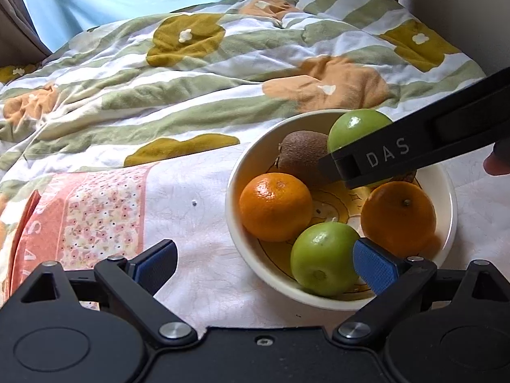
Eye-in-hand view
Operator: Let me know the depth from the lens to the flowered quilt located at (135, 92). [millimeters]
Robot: That's 720 mm.
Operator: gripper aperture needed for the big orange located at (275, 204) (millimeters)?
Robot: It measures about 58 mm.
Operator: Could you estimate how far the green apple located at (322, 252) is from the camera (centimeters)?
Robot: Somewhere near 19.7 cm.
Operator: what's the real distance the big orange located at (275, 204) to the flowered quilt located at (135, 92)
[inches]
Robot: Looks like 25.4 in.
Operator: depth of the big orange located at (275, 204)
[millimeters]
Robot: Somewhere near 227 mm.
